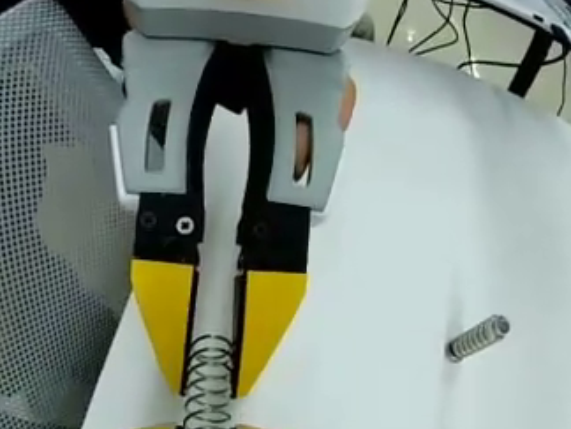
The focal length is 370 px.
closer one (the spot at pixel (44, 399), the spot at pixel (407, 30)) ... the spot at pixel (44, 399)
distance camera to the spot at pixel (430, 7) ... 76.1 centimeters
viewer distance to the spot at pixel (147, 212) ... 11.5 centimeters
point-to-point distance the spot at pixel (430, 7)–the spot at pixel (150, 239) ... 92.2 centimeters
viewer distance to the spot at pixel (437, 179) ... 32.0 centimeters
the spot at pixel (365, 295) observed depth ... 24.7 centimeters
